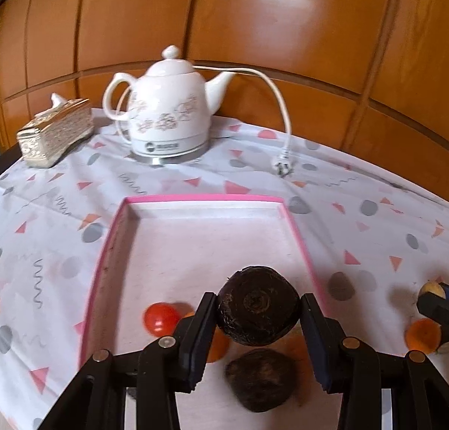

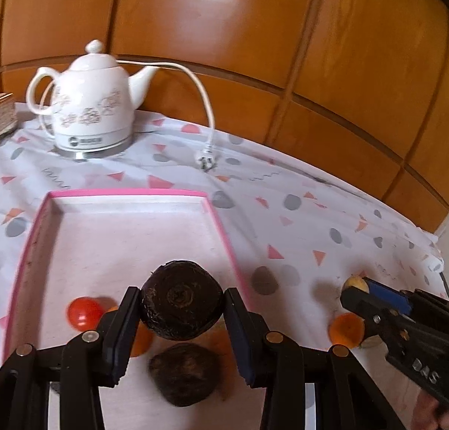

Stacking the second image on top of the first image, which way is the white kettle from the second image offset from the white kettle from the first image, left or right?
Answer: Left
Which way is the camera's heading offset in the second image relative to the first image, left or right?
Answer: Right
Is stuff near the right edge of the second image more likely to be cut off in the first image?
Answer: Yes
